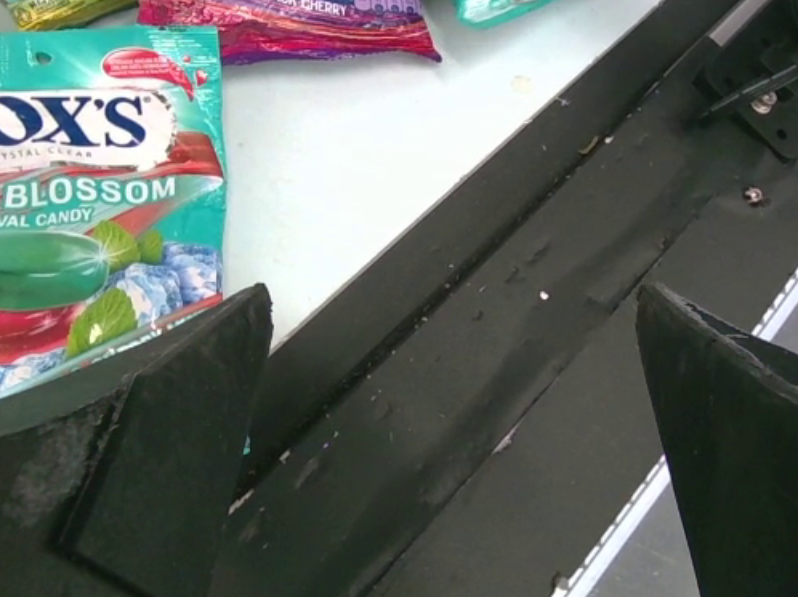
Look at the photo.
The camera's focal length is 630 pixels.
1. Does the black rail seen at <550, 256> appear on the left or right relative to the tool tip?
Right.
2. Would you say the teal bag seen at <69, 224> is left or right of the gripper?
Left.
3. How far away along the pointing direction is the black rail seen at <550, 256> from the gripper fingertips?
9.7 cm.
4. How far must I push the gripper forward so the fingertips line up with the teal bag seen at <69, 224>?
6.5 cm.
